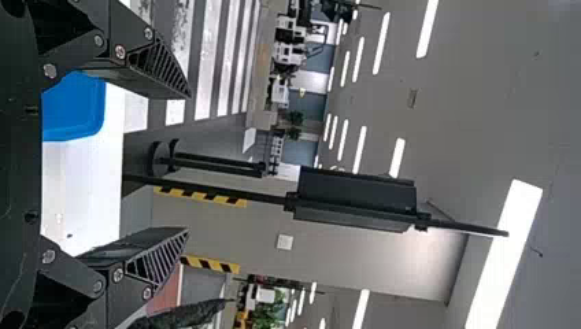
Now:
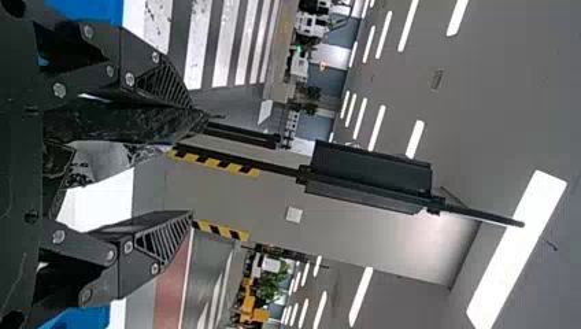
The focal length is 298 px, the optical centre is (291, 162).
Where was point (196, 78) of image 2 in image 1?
[179, 113]
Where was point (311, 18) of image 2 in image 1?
[288, 47]
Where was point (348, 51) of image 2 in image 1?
[326, 76]
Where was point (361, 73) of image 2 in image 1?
[339, 96]
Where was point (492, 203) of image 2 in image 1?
[477, 215]
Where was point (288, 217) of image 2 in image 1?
[279, 245]
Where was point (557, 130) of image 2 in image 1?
[527, 141]
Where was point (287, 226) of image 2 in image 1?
[278, 255]
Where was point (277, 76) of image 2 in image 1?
[259, 103]
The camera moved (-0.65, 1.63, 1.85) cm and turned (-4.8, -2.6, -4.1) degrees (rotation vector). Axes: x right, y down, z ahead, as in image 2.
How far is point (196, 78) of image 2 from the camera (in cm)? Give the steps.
In image 1: (179, 113)
Lens distortion: small
With the camera's turn undone = (179, 113) rotated by (4.8, 2.6, 4.1) degrees = (197, 80)
Parallax in y = 80 - 78 = 2 px, too small to triangulate
Depth by eye ~ 263.0 cm
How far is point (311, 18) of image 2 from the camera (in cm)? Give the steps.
In image 1: (288, 47)
Lens distortion: small
With the camera's turn undone = (288, 47) rotated by (4.8, 2.6, 4.1) degrees = (311, 18)
Parallax in x = 311 - 311 = 0 px, too small to triangulate
Depth by eye ~ 796.2 cm
